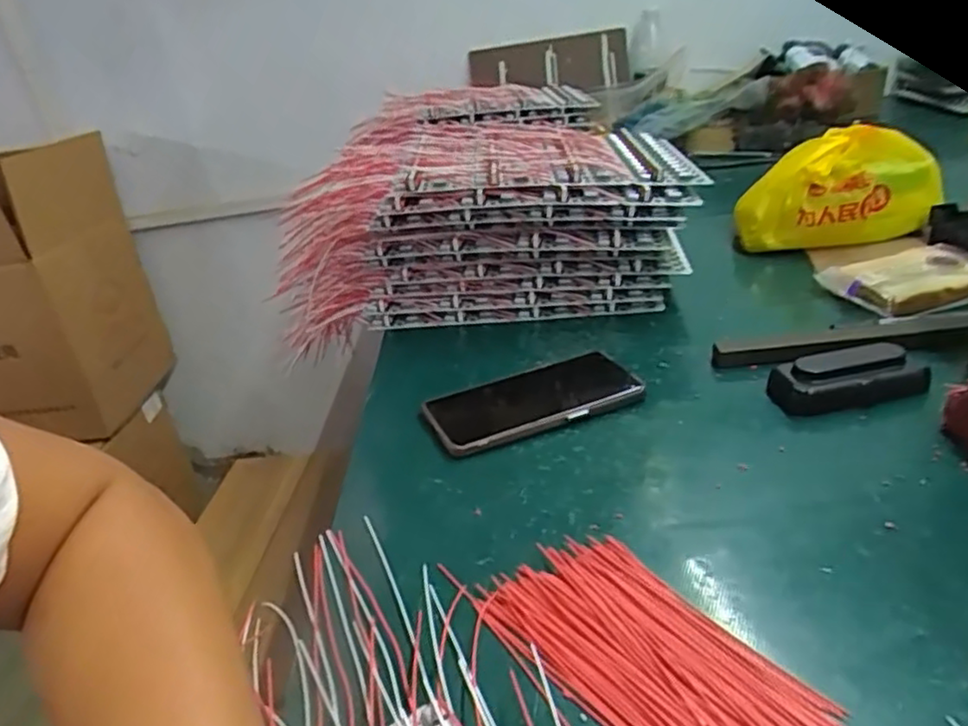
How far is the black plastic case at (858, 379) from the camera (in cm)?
50.7
